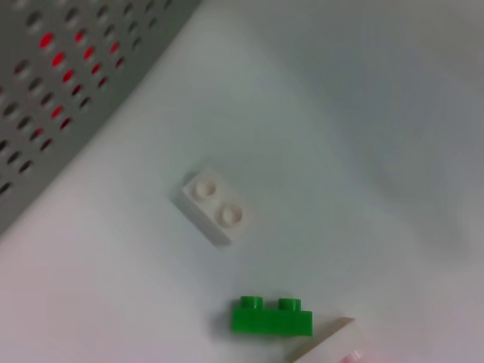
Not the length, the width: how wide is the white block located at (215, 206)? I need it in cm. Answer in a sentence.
For the white block located at (215, 206), the width is 2.3 cm.

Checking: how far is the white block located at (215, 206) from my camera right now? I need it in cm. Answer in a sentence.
The camera sees the white block located at (215, 206) at a depth of 19.4 cm.

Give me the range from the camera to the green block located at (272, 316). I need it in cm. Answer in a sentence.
The green block located at (272, 316) has a depth from the camera of 18.2 cm.

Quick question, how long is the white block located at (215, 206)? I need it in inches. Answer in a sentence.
The longest visible dimension of the white block located at (215, 206) is 1.3 in.

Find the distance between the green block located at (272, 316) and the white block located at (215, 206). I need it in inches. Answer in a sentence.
From the green block located at (272, 316) to the white block located at (215, 206) it is 2.0 in.

